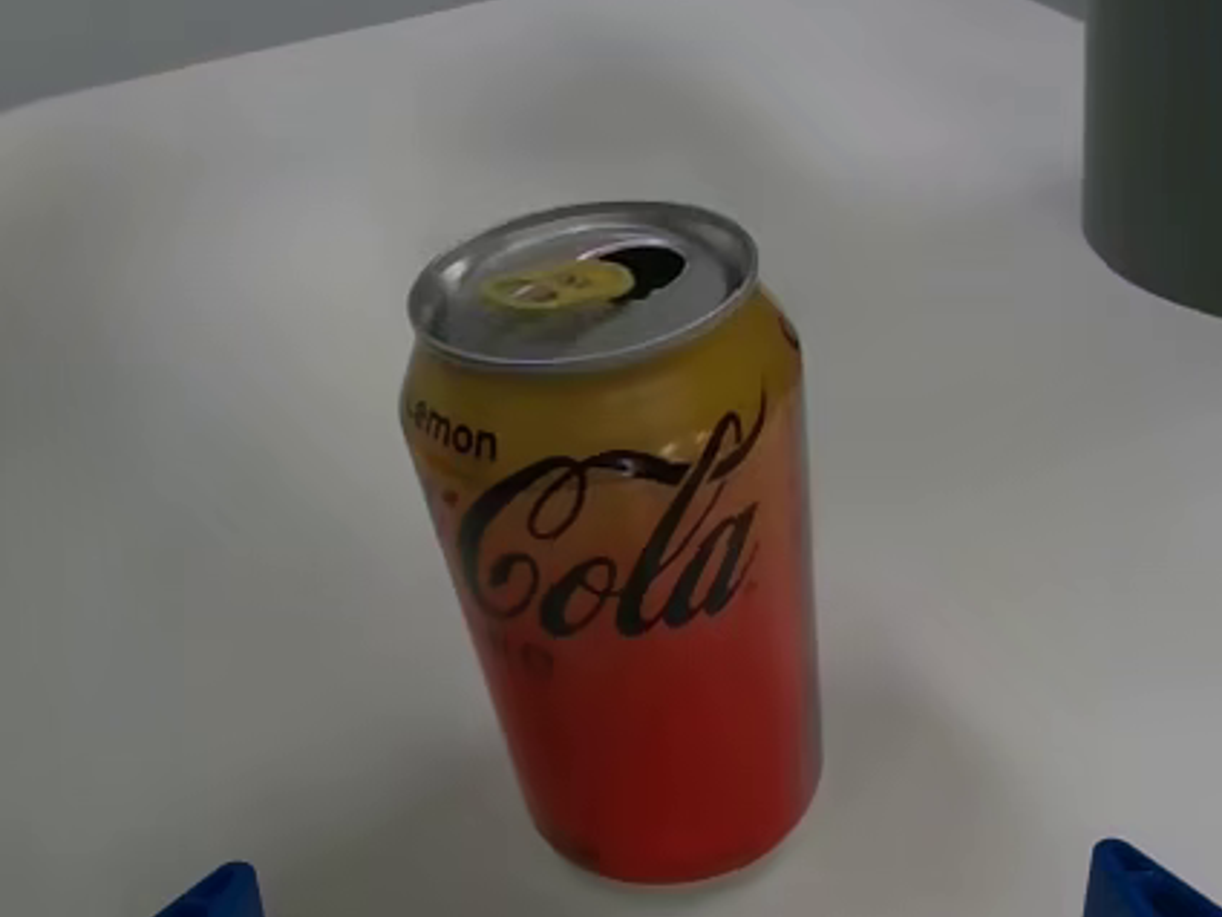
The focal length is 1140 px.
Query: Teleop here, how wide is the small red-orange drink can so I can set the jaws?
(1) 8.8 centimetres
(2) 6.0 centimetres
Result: (2) 6.0 centimetres
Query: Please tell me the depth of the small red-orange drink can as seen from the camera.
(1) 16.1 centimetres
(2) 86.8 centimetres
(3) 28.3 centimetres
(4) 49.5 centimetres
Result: (1) 16.1 centimetres
